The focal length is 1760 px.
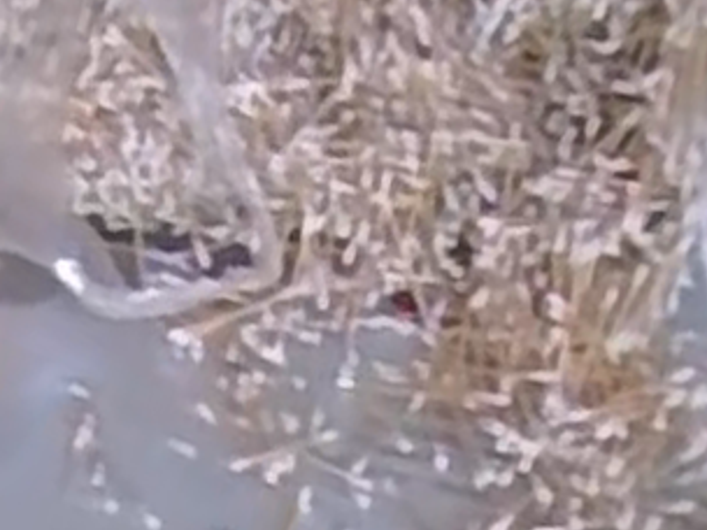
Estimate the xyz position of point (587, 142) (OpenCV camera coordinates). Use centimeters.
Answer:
(10.5, -5.5, 82.1)

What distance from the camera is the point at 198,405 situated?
742 millimetres

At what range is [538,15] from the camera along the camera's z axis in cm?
82.3

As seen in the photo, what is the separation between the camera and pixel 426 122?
2.755ft

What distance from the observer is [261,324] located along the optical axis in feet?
2.692

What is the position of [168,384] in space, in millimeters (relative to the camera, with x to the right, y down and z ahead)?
(-79, 52, 758)

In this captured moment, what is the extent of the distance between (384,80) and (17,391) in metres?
0.236

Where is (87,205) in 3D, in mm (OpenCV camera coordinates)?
(-133, -30, 878)

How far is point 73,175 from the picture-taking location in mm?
869

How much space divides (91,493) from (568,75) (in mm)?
301

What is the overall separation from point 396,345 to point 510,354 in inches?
2.28

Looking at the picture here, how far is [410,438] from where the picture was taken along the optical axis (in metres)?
0.758

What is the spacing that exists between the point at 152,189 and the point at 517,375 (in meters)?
0.210

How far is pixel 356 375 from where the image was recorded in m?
0.798

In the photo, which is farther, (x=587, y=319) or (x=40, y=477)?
(x=587, y=319)

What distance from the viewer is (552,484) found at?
713 millimetres

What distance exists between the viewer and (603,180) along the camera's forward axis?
0.785m

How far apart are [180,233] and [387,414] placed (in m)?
0.173

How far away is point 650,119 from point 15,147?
30.6 cm

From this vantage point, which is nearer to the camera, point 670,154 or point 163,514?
point 163,514

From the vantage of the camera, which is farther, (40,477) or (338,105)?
(338,105)
